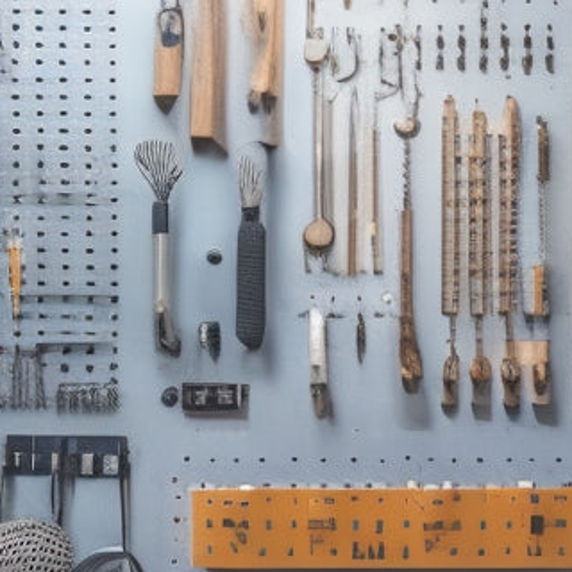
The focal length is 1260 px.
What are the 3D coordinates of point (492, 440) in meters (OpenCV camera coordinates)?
(0.44, 0.33, 2.66)

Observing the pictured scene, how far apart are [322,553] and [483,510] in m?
0.34

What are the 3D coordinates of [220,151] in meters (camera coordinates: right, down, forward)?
(-0.14, -0.29, 2.77)

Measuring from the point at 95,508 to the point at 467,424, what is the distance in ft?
2.68

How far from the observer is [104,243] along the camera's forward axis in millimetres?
2789

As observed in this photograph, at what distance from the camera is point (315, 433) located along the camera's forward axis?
8.90 ft

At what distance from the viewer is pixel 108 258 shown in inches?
110

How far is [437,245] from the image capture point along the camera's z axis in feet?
8.90

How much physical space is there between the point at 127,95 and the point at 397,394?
2.83 ft

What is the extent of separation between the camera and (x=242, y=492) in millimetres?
2634

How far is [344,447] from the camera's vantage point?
270cm

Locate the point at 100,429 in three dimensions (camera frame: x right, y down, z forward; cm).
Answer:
(-39, 31, 277)

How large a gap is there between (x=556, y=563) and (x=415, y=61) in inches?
43.6

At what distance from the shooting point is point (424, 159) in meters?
2.73

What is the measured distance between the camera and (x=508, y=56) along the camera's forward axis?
8.90 feet

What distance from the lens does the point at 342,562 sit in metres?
2.57

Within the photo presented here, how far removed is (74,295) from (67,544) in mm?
527

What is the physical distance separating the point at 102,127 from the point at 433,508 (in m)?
1.08
